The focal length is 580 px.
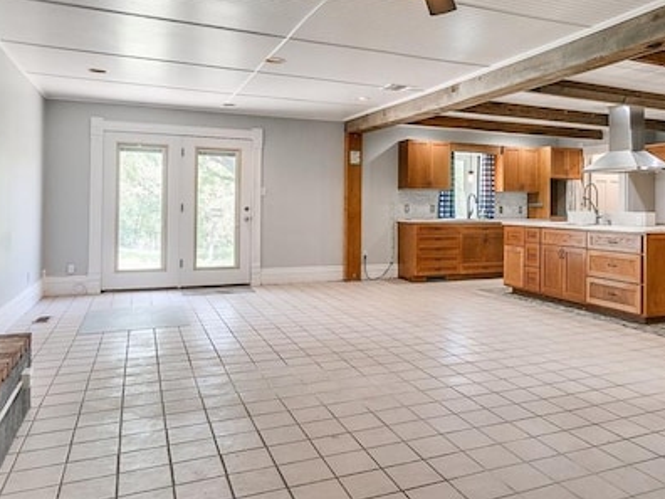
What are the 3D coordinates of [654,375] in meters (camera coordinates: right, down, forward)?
(2.15, 0.85, 3.69)

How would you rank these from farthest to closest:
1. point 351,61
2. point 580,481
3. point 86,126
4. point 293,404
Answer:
point 86,126 → point 351,61 → point 293,404 → point 580,481

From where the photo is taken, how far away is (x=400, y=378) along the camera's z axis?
3.77 metres

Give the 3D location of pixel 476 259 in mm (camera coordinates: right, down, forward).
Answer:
(2186, 150, 8582)

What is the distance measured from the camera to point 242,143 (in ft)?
26.4

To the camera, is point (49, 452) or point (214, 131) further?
point (214, 131)

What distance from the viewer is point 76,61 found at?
5347 millimetres

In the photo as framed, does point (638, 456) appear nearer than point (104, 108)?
Yes

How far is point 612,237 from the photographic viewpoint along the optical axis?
547 centimetres

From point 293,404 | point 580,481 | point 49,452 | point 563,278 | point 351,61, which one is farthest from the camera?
point 563,278

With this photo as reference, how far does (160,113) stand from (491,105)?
4243 millimetres

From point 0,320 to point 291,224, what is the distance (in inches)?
154

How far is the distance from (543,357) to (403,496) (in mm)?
2313

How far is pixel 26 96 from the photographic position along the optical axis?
20.0 ft

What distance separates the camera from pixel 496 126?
332 inches

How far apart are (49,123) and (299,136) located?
10.0ft

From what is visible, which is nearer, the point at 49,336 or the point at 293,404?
the point at 293,404

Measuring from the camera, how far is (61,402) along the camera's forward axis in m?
3.53

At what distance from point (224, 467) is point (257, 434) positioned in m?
0.36

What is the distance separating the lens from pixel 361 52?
4.65 meters

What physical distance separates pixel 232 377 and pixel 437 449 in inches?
65.4

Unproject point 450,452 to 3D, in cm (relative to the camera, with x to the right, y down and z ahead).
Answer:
(55, 92, 266)

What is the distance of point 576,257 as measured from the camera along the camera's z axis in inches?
234
